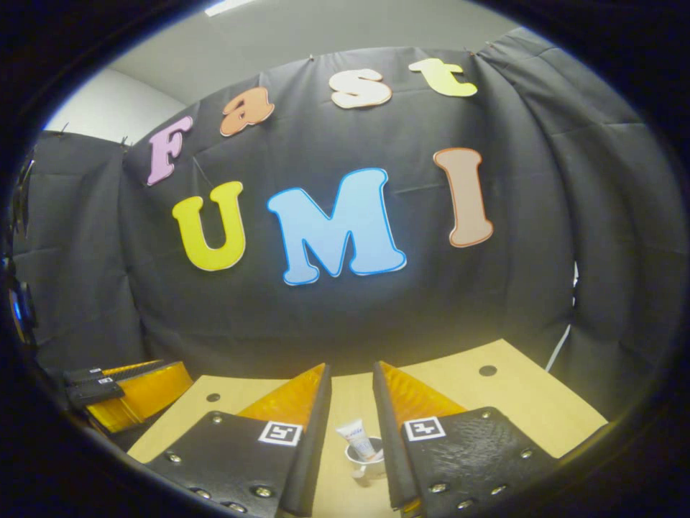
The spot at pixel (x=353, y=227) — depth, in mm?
About 599 millimeters

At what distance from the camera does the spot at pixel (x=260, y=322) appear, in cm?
About 65.8 centimeters

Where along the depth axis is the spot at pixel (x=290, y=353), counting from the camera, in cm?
About 66.5 centimeters

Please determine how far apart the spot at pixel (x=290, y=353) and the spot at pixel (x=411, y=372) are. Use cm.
About 37.7 centimeters

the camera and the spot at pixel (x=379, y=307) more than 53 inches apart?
No

